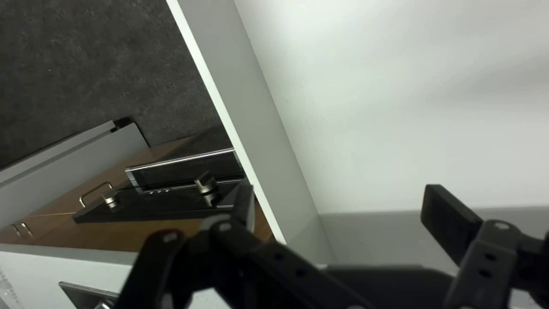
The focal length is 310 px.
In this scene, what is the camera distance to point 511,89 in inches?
11.25

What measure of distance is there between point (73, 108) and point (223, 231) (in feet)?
7.314

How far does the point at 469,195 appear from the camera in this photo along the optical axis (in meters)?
0.349

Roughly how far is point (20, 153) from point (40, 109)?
0.774 meters

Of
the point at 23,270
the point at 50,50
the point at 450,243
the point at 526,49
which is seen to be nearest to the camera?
the point at 450,243

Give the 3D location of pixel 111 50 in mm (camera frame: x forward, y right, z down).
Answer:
(1564, -816, -518)

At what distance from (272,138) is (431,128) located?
17.9 centimetres

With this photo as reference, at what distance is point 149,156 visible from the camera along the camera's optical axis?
57.87 inches

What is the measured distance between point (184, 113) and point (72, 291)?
100.4cm

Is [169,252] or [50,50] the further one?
[50,50]

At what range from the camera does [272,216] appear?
0.377 m

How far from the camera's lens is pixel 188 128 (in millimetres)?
1565

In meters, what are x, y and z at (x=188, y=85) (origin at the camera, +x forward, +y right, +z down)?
(1.437, -0.400, -0.317)

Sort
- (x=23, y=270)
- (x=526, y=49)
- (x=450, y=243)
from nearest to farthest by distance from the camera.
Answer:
1. (x=450, y=243)
2. (x=526, y=49)
3. (x=23, y=270)

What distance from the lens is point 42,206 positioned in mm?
1216

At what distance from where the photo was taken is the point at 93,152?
4.905ft

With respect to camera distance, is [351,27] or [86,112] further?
[86,112]

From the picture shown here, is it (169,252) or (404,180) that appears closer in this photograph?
(169,252)

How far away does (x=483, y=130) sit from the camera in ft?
1.023

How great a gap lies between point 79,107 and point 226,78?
1955 millimetres

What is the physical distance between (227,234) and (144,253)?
27mm

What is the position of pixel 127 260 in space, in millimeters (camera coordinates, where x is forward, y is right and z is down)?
(494, -232, 165)

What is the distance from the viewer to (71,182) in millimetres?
1371
